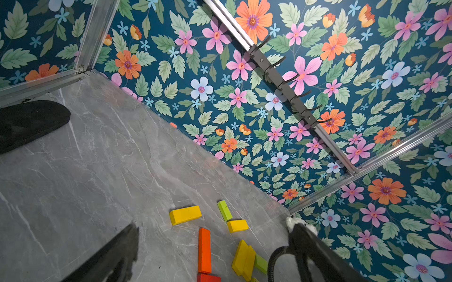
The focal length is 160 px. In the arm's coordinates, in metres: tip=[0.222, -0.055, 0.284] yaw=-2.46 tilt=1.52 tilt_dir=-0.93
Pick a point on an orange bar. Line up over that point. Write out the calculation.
Orange bar: pixel (204, 251)
Spot straight below the gripper: below the image
Error right in the image ≈ 0.189 m
Error up in the image ≈ 0.147 m
Image right, in the arm's axes = (cos(yaw), sin(yaw)) = (cos(-2.46), sin(-2.46)) = (-0.777, -0.630)
Image up, in the arm's axes = (-sin(yaw), cos(yaw)) = (0.630, -0.777)
Move = error right × image right + error up × image up = 0.189 × (-0.777, -0.630) + 0.147 × (0.630, -0.777) = (-0.054, -0.233) m
Target = tip + move = (0.222, -0.055) + (-0.054, -0.233) = (0.168, -0.288) m
Length of the move = √((-0.054)² + (-0.233)²) = 0.239 m
Lined up before moving (within 0.02 m)? 0.239 ≥ 0.02, so no
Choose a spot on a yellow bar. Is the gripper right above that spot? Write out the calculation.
Yellow bar: pixel (185, 214)
Spot straight below the gripper: below the image
Error right in the image ≈ 0.115 m
Error up in the image ≈ 0.205 m
Image right, in the arm's axes = (cos(yaw), sin(yaw)) = (cos(-2.46), sin(-2.46)) = (-0.777, -0.630)
Image up, in the arm's axes = (-sin(yaw), cos(yaw)) = (0.630, -0.777)
Move = error right × image right + error up × image up = 0.115 × (-0.777, -0.630) + 0.205 × (0.630, -0.777) = (0.040, -0.232) m
Target = tip + move = (0.222, -0.055) + (0.040, -0.232) = (0.262, -0.287) m
Length of the move = √(0.040² + (-0.232)²) = 0.235 m
Lined up (within 0.02 m)? 0.235 ≥ 0.02, so no
